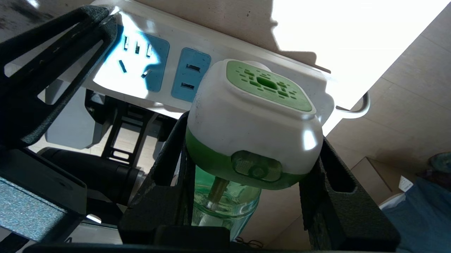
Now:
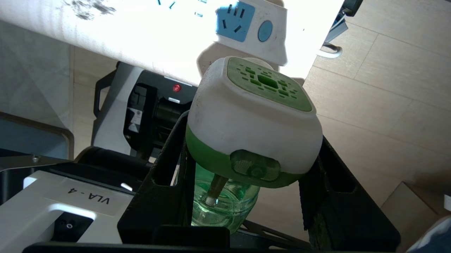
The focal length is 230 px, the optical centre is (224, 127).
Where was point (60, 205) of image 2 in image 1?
out of view
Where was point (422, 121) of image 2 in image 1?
[396, 105]
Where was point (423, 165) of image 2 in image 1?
[386, 143]
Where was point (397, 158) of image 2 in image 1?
[366, 137]
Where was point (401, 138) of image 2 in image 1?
[374, 119]
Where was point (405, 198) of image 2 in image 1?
[366, 172]
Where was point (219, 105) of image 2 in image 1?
moved
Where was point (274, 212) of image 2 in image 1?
hidden
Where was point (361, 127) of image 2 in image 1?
hidden
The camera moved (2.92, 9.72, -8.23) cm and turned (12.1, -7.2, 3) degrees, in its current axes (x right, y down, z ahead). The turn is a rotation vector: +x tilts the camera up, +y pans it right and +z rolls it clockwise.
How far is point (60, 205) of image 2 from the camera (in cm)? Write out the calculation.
Match in image 1: out of view, so can't triangulate
Estimated depth ≈ 31.8 cm
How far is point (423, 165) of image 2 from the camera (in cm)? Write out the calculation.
Match in image 1: (386, 143)
Lens distortion: small
Corrected for the turn = (386, 143) rotated by (-12.1, 7.2, -3) degrees = (443, 187)
Parallax in y = 187 − 165 = 22 px
Pixels from centre = 187 − 127 = 60 px
Depth = (focal length × move down − pixels from centre × move ahead) / parallax = (230 × 9.72 − 60 × (-8.23)) / 22 = (2235.6 − (-493.8)) / 22 = 2729.4 / 22 = 124.1 cm
